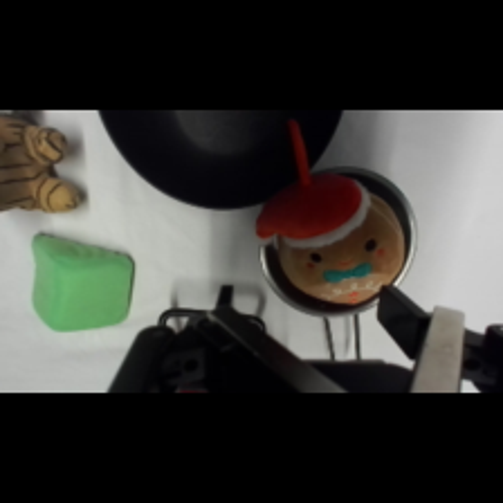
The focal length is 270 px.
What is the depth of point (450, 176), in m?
0.26
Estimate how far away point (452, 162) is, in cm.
25.1
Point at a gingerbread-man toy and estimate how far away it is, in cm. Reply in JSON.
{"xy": [337, 245], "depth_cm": 17.5}
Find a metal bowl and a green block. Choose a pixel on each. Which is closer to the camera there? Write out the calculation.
Metal bowl: pixel (407, 216), depth: about 21.8 cm
Green block: pixel (79, 281), depth: about 24.7 cm
Comparison: 21.8 < 24.7
Closer: metal bowl
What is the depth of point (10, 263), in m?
0.28
